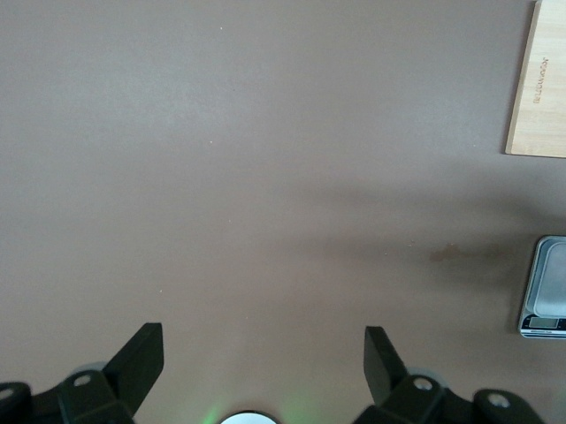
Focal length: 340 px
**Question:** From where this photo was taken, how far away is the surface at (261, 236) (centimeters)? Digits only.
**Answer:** 61.2

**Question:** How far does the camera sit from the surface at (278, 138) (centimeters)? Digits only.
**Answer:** 57.6

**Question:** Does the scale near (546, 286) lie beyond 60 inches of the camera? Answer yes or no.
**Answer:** no

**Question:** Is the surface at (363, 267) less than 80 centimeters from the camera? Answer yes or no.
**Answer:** yes

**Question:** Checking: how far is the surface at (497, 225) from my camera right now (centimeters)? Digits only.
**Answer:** 62.4

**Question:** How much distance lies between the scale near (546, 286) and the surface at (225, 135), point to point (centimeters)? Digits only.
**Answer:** 62.8

